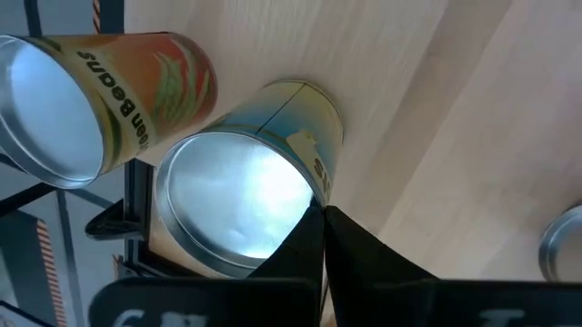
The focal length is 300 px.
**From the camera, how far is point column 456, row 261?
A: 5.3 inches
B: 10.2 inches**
B

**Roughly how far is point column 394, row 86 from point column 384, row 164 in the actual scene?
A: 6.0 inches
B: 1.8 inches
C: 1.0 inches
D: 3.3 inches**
D

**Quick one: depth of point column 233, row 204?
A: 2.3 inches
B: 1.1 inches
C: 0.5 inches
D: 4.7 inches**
D

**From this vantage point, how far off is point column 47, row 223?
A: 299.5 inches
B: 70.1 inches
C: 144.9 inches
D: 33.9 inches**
B

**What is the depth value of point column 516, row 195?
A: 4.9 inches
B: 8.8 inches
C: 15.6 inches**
B

